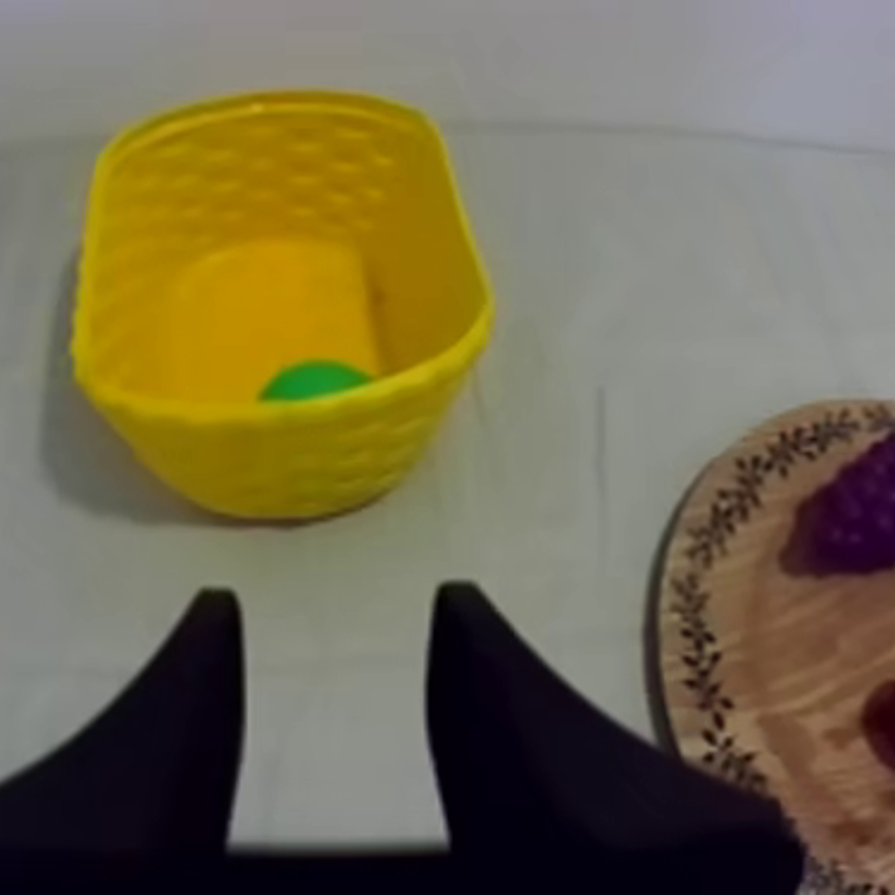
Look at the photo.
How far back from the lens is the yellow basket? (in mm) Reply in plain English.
The camera sees the yellow basket at a depth of 413 millimetres.
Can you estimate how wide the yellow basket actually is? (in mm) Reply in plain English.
The yellow basket is roughly 198 millimetres across.
